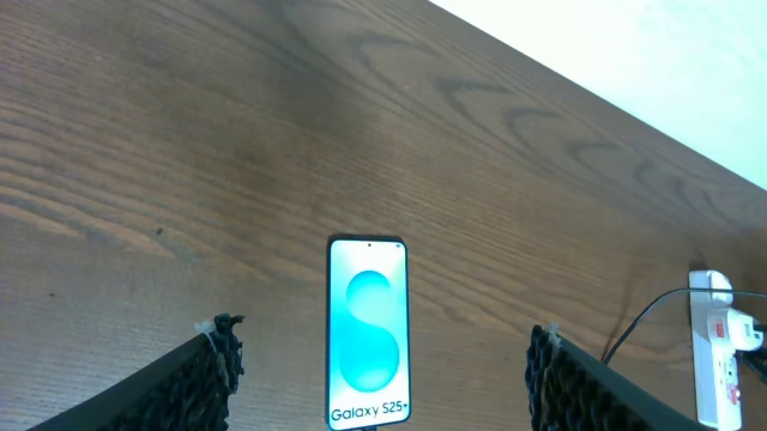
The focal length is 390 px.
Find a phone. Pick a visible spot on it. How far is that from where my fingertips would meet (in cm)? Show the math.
Where the fingertips would meet: pixel (383, 353), depth ~ 9.5 cm
Phone: pixel (368, 322), depth ~ 33.6 cm
Forward = object depth - fingertip depth = 33.6 - 9.5 = 24.1 cm
Right of the fingertips ~ -1.5 cm
Down from the fingertips ~ 5.9 cm
Distance = sqrt(forward**2 + right**2 + down**2) = sqrt(24.1**2 + (-1.5)**2 + 5.9**2) = 24.9 cm
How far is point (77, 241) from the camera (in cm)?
26.7
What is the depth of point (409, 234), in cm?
37.8
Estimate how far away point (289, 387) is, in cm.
30.7
